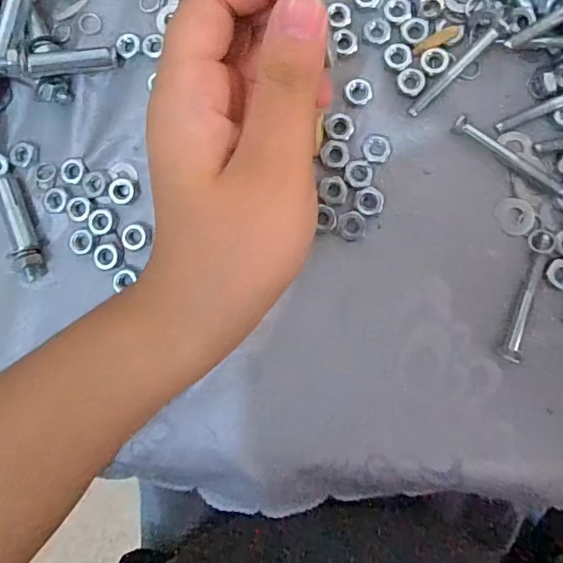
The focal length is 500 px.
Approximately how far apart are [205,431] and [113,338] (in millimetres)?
88

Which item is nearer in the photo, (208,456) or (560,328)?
(560,328)

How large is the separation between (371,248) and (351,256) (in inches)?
0.40

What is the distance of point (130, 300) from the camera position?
0.604 ft

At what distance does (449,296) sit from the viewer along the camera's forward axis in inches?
9.42

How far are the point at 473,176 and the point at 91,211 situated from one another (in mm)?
186

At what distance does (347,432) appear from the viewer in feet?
0.838

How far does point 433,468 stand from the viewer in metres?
0.251

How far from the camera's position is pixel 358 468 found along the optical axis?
25.7 cm

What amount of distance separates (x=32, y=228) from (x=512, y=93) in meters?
0.245

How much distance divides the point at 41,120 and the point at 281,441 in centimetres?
19.9

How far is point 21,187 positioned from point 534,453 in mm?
271

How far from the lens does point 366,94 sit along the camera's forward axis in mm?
225

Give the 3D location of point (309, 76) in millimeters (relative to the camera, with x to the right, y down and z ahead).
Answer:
(8, -62, 138)

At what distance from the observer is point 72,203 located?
24.8 cm

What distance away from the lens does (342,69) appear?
0.742 ft

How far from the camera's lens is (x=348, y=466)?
257mm

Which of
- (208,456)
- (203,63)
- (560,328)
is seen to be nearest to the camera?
(203,63)

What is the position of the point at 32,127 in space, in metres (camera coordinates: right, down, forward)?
(-0.132, -0.082, 0.248)

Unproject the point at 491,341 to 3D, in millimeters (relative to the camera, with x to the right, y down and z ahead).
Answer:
(93, 22, 238)

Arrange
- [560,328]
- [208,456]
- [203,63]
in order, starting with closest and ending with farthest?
1. [203,63]
2. [560,328]
3. [208,456]
